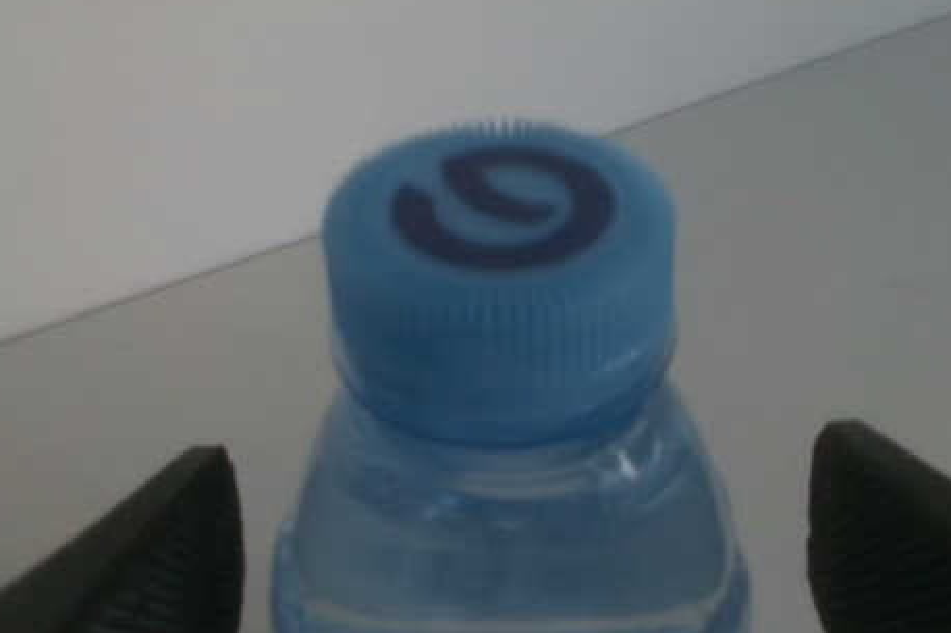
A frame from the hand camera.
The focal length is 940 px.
How far is it, along the gripper's heading, from the fingertips to the blue cap at pixel (503, 285)? Use centimetres.

21.7

Determine whether the gripper is lined up with the blue cap at pixel (503, 285) to a tolerance of 3 cm. Answer yes or no.

no

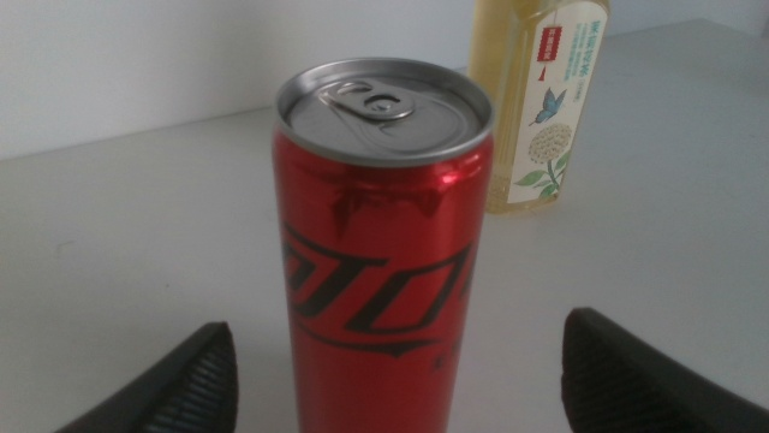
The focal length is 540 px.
How far is it, along the gripper's heading, from the fingertips to the red can? Use centimetres.

0.9

Determine whether the gripper is lined up with the red can to a tolerance of 1 cm. Answer yes or no.

no

